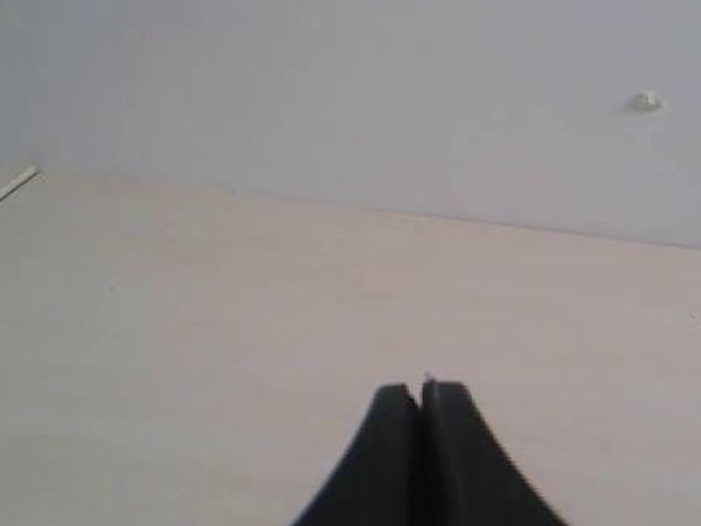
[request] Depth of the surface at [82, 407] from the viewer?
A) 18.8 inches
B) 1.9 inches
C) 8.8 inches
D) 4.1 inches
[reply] A
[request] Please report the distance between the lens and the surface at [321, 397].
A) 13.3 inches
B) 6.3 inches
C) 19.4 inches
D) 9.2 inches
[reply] C
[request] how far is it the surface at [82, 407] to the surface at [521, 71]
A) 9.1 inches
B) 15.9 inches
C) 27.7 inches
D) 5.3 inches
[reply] B
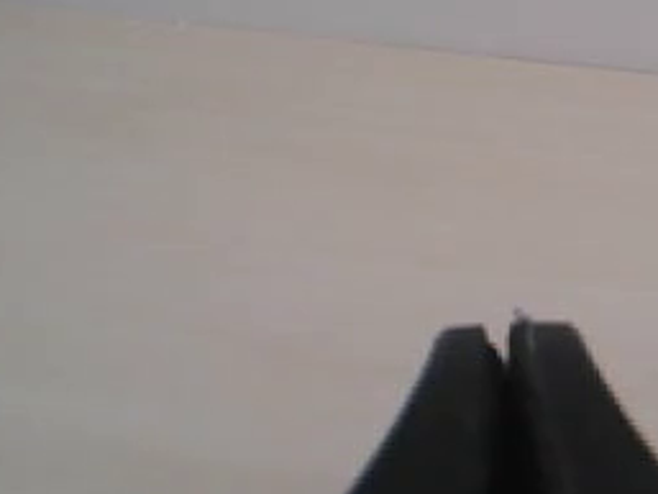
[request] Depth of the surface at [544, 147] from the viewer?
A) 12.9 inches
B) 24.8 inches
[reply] B
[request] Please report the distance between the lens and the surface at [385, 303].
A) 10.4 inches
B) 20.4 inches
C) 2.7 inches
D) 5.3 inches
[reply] B
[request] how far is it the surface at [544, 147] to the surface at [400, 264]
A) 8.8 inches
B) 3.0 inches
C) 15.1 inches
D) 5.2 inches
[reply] D
